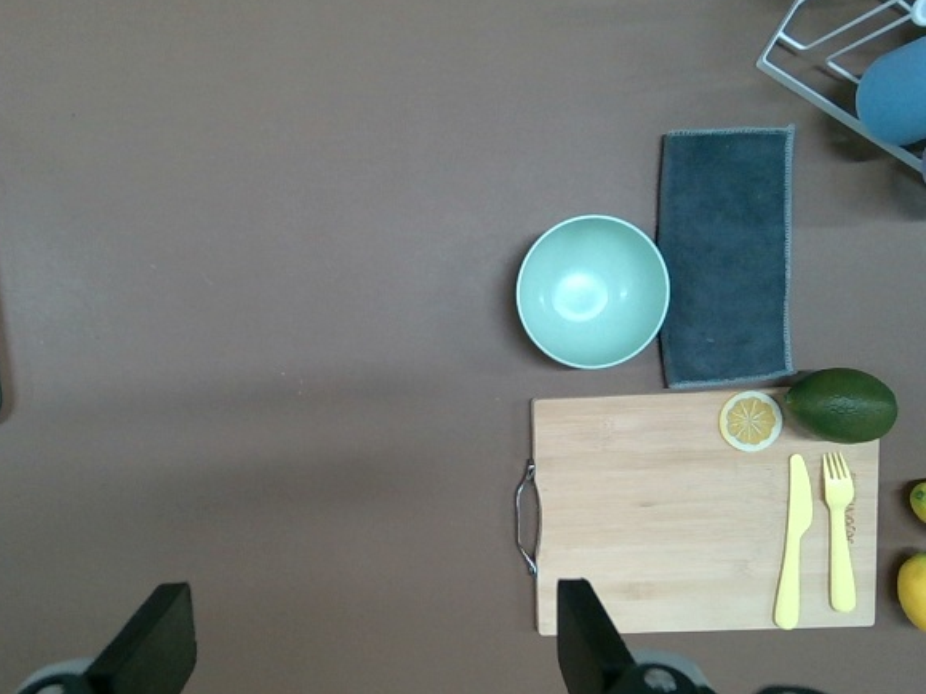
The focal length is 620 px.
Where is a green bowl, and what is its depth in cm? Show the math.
Pixel: (594, 282)
Edges: (517, 291), (669, 291)
Apparent size = 669 − 517 = 152 px
Physical size ≈ 13.2 cm
Distance from the camera = focal length × physical size ÷ apparent size = 620 × 13.2 ÷ 152 = 53.8 cm
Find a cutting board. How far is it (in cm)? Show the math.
Pixel: (658, 514)
Edges: (539, 514), (875, 507)
Apparent size = √((875 − 539)² + (514 − 507)²) = 336 px
Physical size ≈ 32.4 cm
Distance from the camera = focal length × physical size ÷ apparent size = 620 × 32.4 ÷ 336 = 59.8 cm
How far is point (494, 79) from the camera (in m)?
0.573
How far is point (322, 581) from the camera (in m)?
0.621
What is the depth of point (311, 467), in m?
0.611
